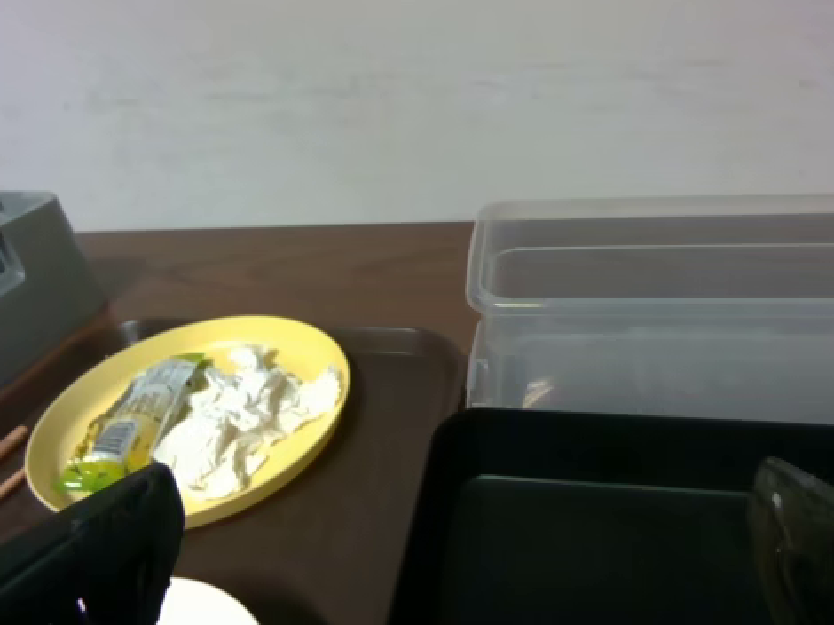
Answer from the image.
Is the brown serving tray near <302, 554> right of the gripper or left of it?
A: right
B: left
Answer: B: left
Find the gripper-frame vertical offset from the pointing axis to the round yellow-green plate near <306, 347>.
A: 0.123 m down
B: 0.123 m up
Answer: A: 0.123 m down
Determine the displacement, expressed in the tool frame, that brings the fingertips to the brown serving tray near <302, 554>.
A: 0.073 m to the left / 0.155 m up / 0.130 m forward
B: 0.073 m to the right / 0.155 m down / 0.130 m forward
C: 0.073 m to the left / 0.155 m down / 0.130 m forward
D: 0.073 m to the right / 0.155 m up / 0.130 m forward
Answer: C: 0.073 m to the left / 0.155 m down / 0.130 m forward
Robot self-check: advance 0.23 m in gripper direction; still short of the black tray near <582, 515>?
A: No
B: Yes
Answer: A: No
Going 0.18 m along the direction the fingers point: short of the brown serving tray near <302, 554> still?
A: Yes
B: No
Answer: B: No
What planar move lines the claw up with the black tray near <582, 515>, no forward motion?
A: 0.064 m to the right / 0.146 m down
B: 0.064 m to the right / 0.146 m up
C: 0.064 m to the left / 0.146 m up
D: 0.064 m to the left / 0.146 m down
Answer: A: 0.064 m to the right / 0.146 m down
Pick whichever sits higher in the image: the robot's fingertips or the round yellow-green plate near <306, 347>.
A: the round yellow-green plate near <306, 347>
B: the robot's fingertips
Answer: A: the round yellow-green plate near <306, 347>
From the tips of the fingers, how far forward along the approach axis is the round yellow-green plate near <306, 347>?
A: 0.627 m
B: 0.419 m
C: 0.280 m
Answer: C: 0.280 m
